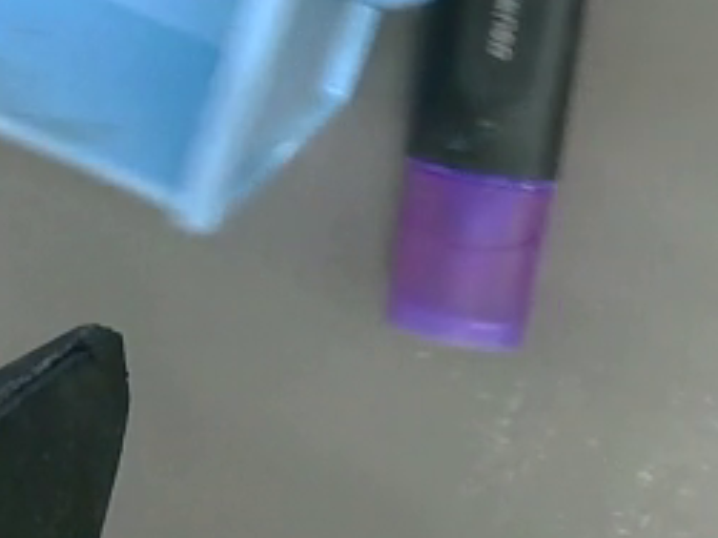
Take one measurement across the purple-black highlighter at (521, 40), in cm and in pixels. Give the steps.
True size: about 2.6 cm
Edges: (427, 26), (577, 49)
Size in the image = sqrt((577 - 427)^2 + (49 - 26)^2) = 152 px
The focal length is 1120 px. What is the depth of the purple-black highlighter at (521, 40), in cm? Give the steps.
Distance = focal length * true size / size in the image = 1120 * 2.6 / 152 = 19.2 cm
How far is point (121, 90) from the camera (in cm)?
16.6
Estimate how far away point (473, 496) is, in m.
0.23
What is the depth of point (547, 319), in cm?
21.5
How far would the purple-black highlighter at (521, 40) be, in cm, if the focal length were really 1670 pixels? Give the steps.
Distance = focal length * true size / size in the image = 1670 * 2.6 / 152 = 28.6 cm
